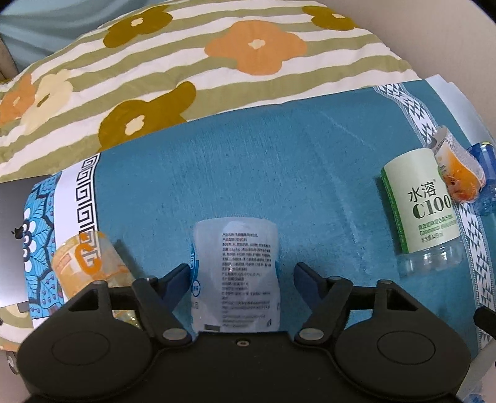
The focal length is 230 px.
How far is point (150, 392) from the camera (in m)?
0.037
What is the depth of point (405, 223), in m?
0.161
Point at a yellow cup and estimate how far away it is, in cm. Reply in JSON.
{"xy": [90, 263], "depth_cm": 13.2}
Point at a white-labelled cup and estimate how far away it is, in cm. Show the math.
Position in the image: (235, 273)
Opposite edges: (194, 274), (276, 274)
Apparent span = 276 − 194 = 82 px
True span ≈ 4.7 cm
Distance from the camera = focal length × true span / apparent span = 230 × 4.7 / 82 = 13.2 cm
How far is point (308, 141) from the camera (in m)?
0.219
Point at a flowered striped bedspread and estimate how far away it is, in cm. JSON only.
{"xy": [216, 62], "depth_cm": 49.3}
